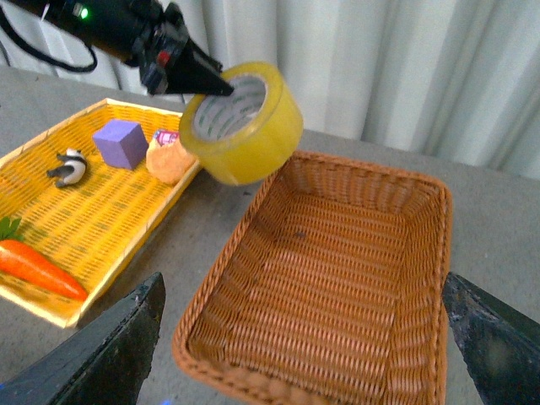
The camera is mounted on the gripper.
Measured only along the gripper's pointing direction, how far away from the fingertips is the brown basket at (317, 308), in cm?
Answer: Something like 20.8 centimeters.
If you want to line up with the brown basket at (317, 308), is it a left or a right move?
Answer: Right, that's it.
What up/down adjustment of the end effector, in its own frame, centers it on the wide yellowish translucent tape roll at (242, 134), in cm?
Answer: Shift 2.4 centimeters down.
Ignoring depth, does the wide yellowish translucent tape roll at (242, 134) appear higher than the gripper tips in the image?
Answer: Yes.
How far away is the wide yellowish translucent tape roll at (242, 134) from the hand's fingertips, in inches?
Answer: My estimate: 8.6 inches.
